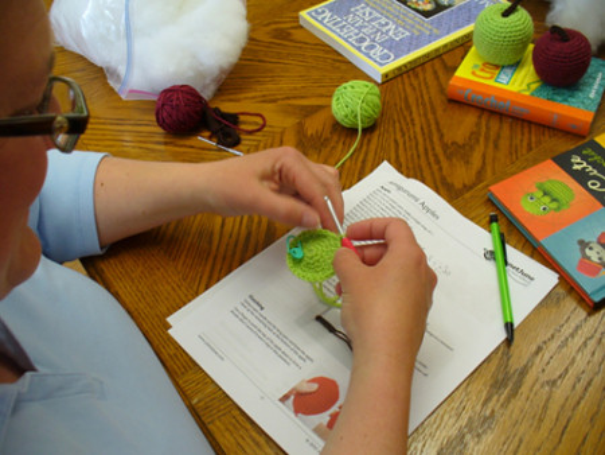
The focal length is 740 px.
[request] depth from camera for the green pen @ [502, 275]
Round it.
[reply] 69 centimeters
